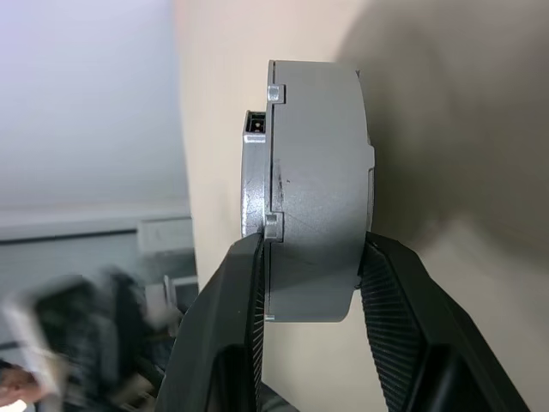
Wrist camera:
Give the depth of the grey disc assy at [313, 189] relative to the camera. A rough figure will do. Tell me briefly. Estimated at 8cm.
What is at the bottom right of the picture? It's a black gripper finger with a ridged inner surface.
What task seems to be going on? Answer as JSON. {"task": "gripping a grey part with a two-fingered gripper"}
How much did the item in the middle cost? I can't tell its price from a photo.
